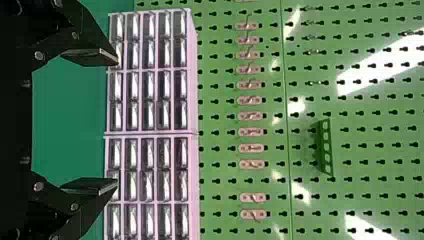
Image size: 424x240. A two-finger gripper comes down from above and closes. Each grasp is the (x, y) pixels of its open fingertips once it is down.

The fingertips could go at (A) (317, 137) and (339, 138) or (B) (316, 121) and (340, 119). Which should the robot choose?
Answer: A

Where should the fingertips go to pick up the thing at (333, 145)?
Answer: [[316, 135], [340, 134]]

